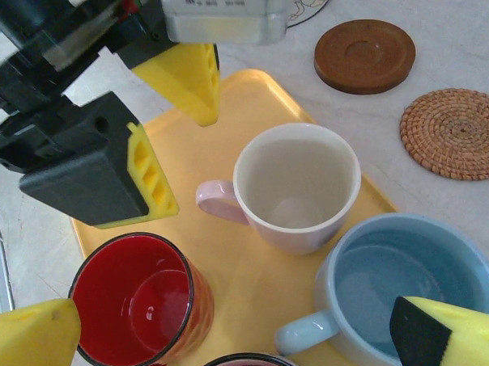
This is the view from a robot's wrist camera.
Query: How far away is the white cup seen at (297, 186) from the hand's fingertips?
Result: The distance from the fingertips to the white cup seen at (297, 186) is 7.9 inches.
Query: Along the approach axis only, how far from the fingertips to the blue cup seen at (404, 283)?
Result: The approach-axis offset between the TCP and the blue cup seen at (404, 283) is 5.1 inches.
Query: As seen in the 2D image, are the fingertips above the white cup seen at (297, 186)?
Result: No.
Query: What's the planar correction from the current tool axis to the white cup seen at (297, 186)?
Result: To line the gripper up with the white cup seen at (297, 186) in its own frame, it should move 2.2 inches right and 1.7 inches down.
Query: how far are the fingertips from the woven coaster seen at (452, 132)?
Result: From the fingertips, the distance to the woven coaster comes to 12.5 inches.
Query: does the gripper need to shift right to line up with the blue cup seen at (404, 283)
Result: yes
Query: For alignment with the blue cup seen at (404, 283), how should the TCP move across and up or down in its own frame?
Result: In the gripper's own frame, pointing the fingers straight at the blue cup seen at (404, 283) calls for a shift of 5.4 inches right and 4.1 inches down.
